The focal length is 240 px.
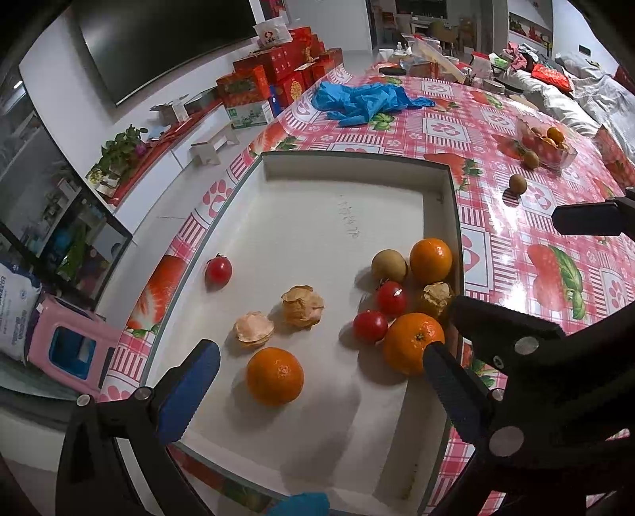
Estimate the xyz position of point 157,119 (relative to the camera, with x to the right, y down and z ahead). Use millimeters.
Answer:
(-1162, -1089, 1216)

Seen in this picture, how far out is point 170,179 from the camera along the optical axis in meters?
1.265

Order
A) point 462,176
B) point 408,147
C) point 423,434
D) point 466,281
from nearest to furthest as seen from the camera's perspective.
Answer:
point 423,434 → point 466,281 → point 462,176 → point 408,147

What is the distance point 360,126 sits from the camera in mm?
327

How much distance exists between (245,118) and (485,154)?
1.849 m

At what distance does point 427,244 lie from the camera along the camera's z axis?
0.161 metres

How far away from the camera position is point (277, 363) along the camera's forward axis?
13.6cm

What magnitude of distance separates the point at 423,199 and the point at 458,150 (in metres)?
0.133

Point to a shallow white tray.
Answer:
(318, 158)

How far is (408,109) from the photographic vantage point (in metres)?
0.350

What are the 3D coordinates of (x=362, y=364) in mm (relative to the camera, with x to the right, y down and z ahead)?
(29, 64, 157)

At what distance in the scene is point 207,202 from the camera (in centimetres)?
23.3

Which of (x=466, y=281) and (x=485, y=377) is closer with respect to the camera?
(x=485, y=377)

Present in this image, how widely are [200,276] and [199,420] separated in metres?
0.123

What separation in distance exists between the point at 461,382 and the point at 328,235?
17.2 centimetres

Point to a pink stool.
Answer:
(72, 349)

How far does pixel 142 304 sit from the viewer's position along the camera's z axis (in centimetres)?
17.9

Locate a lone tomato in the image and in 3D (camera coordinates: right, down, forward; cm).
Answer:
(217,270), at (-8.8, -0.1, 19.8)

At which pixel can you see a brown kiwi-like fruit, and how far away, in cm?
(389,265), 16.8 cm

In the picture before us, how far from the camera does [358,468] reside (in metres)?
0.120

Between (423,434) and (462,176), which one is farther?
(462,176)
